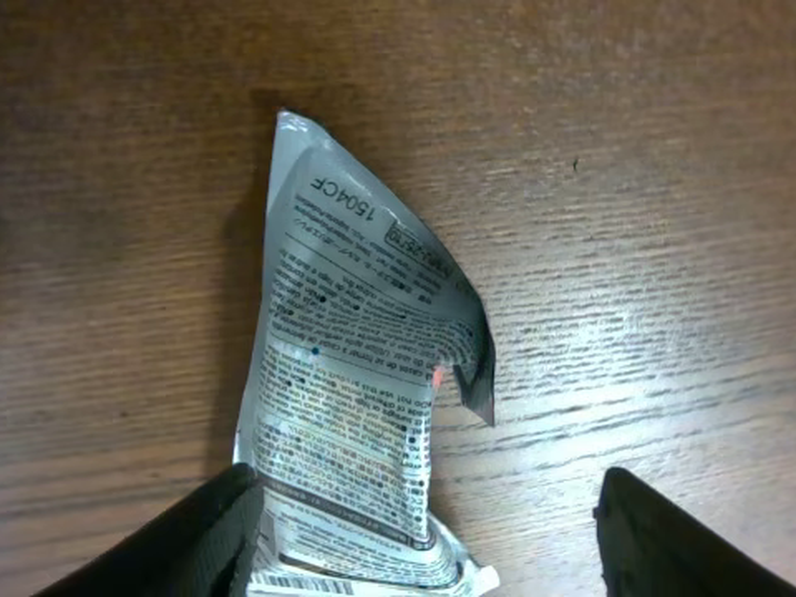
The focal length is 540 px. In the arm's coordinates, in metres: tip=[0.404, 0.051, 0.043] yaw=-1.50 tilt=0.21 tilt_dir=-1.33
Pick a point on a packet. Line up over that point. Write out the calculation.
Packet: at (370, 315)
Spot straight below the gripper: (399, 401)
Gap right in the picture ≈ -0.006 m
Gap up in the picture ≈ 0.019 m
Picture right, in the arm's axes = (cos(yaw), sin(yaw)) = (cos(-1.50), sin(-1.50)) = (0.071, -0.997)
Picture up, in the arm's axes = (-sin(yaw), cos(yaw)) = (0.997, 0.071)
Move = gap right * picture right + gap up * picture up = -0.006 * (0.071, -0.997) + 0.019 * (0.997, 0.071) = (0.019, 0.007) m
Goal = tip + move = (0.404, 0.051) + (0.019, 0.007) = (0.423, 0.058) m
Length of the move = sqrt(0.019^2 + 0.007^2) = 0.02025 m
Already lined up (within 0.02 m)? 0.02025 >= 0.02, so no
